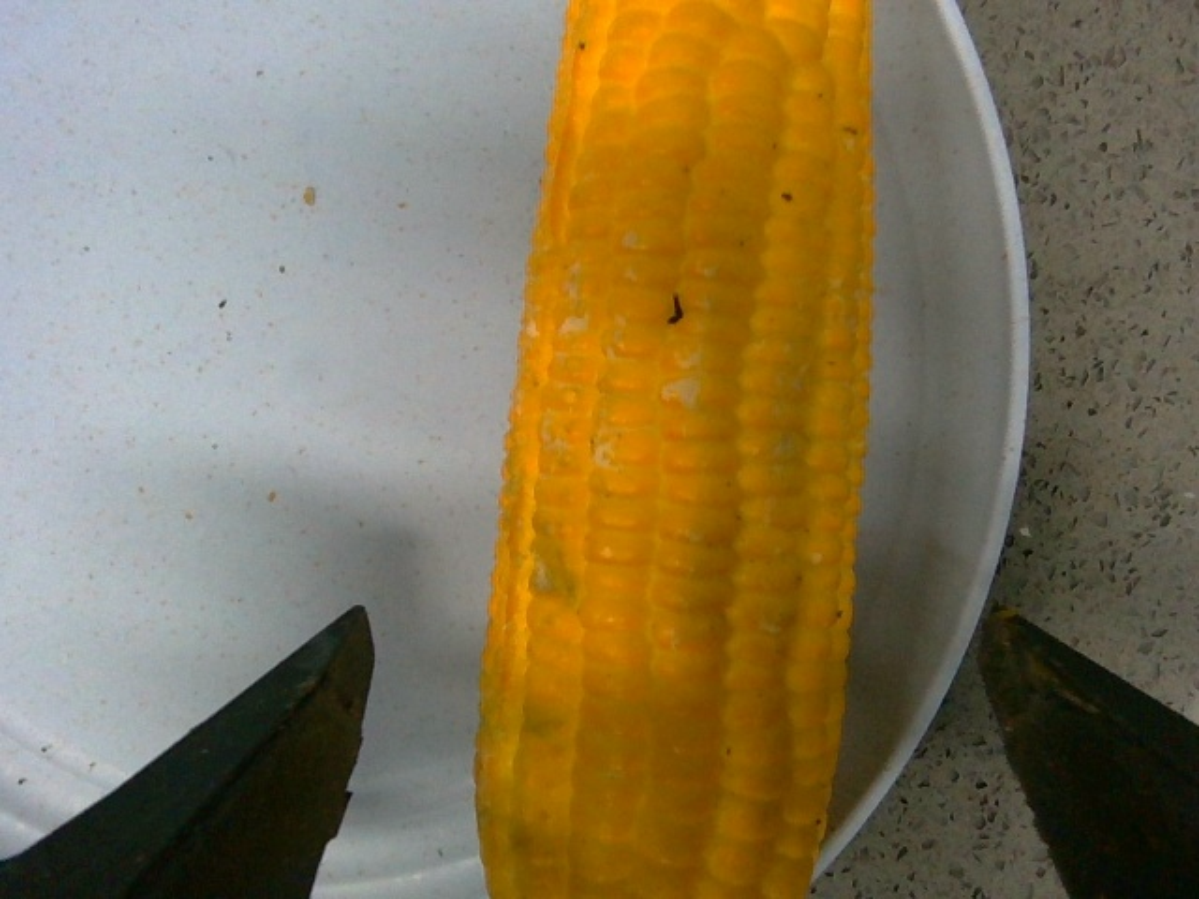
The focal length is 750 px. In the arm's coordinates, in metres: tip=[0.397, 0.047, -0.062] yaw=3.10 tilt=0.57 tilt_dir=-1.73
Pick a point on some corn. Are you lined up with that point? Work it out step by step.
Corn: at (671, 590)
Where the gripper would land: (658, 626)
Error right in the image ≈ -0.001 m
Error up in the image ≈ 0.007 m
Image right, in the arm's axes = (cos(yaw), sin(yaw)) = (cos(3.10), sin(3.10)) = (-0.999, 0.042)
Image up, in the arm's axes = (-sin(yaw), cos(yaw)) = (-0.042, -0.999)
Move = error right * image right + error up * image up = -0.001 * (-0.999, 0.042) + 0.007 * (-0.042, -0.999) = (0.001, -0.007) m
New position = tip + move = (0.397, 0.047) + (0.001, -0.007) = (0.398, 0.040) m
Length of the move = sqrt(0.001^2 + (-0.007)^2) = 0.007 m
Lined up (within 0.02 m)? 0.007 < 0.02, so yes
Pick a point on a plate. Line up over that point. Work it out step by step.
Plate: at (268, 205)
Where the gripper would land: (658, 626)
Error right in the image ≈ -0.064 m
Error up in the image ≈ 0.065 m
Image right, in the arm's axes = (cos(yaw), sin(yaw)) = (cos(3.10), sin(3.10)) = (-0.999, 0.042)
Image up, in the arm's axes = (-sin(yaw), cos(yaw)) = (-0.042, -0.999)
Move = error right * image right + error up * image up = -0.064 * (-0.999, 0.042) + 0.065 * (-0.042, -0.999) = (0.061, -0.068) m
New position = tip + move = (0.397, 0.047) + (0.061, -0.068) = (0.458, -0.021) m
Length of the move = sqrt(0.061^2 + (-0.068)^2) = 0.091 m
Lined up before the move (within 0.02 m)? 0.091 >= 0.02, so no
